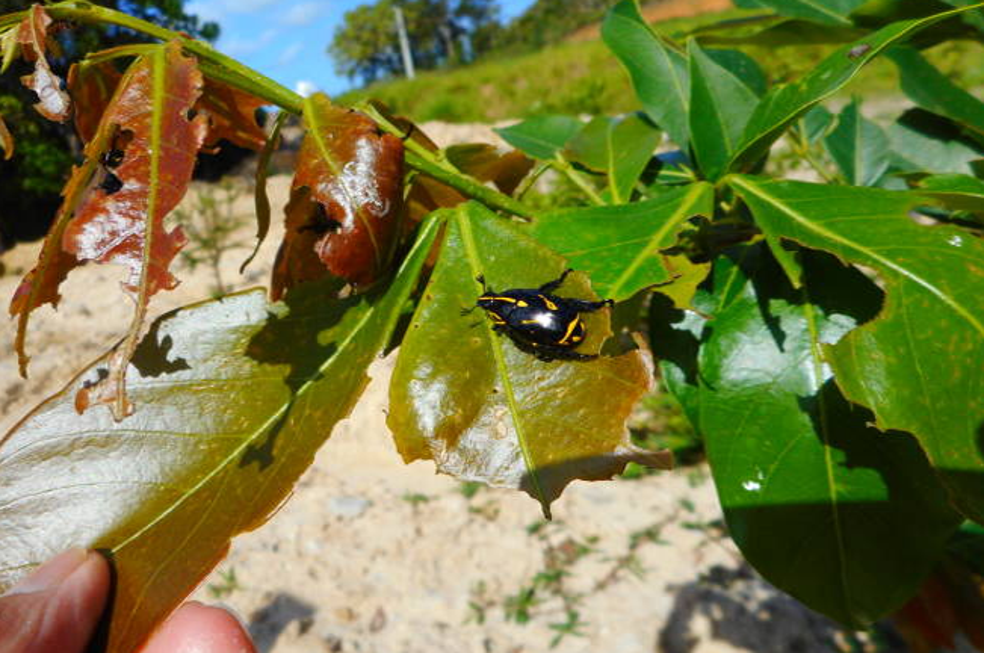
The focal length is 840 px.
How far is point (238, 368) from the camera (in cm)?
17.3
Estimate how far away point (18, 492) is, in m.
0.17
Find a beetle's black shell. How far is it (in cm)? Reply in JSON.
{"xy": [535, 316], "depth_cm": 16.3}
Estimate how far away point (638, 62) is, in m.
0.24
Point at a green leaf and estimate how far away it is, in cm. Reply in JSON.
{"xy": [810, 446], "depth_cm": 18.0}
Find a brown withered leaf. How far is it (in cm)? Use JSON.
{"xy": [141, 194], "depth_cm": 14.7}
